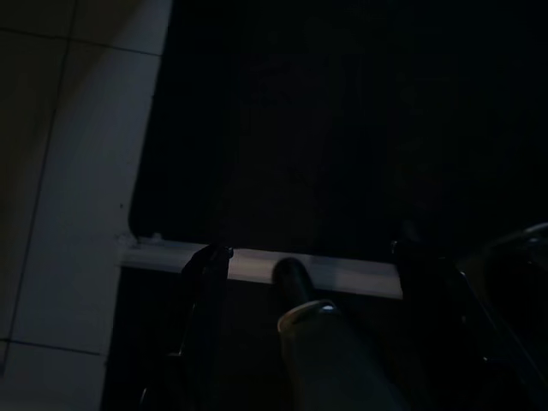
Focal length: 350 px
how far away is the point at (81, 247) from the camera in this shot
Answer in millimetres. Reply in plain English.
637 mm, roughly.

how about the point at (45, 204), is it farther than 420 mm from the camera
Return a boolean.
True

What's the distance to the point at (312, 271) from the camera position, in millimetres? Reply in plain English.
About 637 mm from the camera.

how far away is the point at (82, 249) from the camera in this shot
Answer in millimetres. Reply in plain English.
637 mm or so.

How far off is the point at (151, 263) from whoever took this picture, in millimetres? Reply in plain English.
That's 635 mm.

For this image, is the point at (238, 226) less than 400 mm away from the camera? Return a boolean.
False

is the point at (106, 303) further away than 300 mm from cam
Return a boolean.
True

